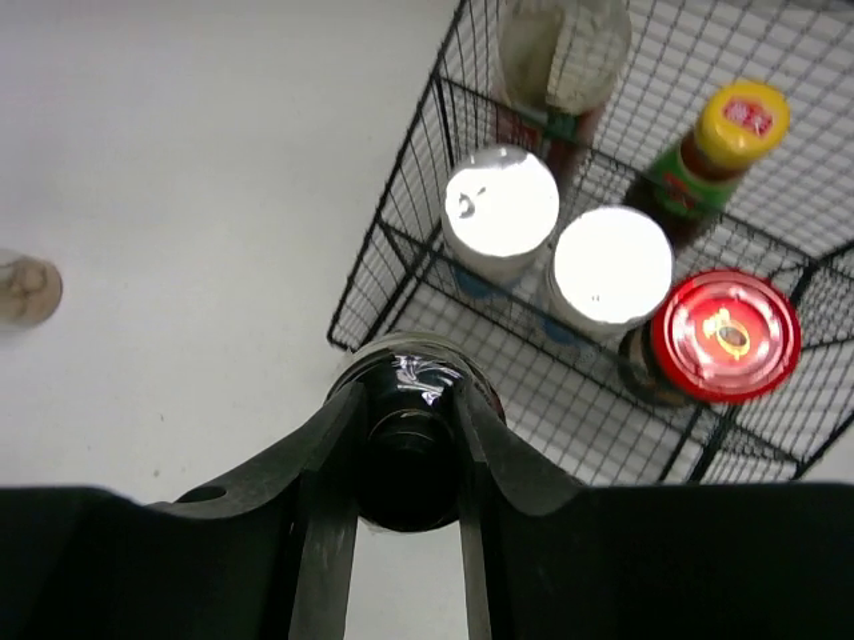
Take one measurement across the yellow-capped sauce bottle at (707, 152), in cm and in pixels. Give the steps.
Actual size ≈ 3.1 cm
Edge pixels: (687, 134), (739, 182)
Size in the image = √((739 - 687)² + (182 - 134)²) = 71 px
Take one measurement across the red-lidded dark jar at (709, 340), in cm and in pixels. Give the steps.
Actual size ≈ 6.2 cm
Edge pixels: (706, 272), (712, 402)
Size in the image = √((712 - 706)² + (402 - 272)²) = 130 px
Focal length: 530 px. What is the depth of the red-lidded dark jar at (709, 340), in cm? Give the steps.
Depth = focal length · actual size / size in the image = 530 · 6.2 / 130 = 25.3 cm
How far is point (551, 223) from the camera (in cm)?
25.1
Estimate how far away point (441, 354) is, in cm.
15.3
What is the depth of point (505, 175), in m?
0.26
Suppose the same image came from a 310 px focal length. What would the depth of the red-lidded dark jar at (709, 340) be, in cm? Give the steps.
Depth = focal length · actual size / size in the image = 310 · 6.2 / 130 = 14.8 cm
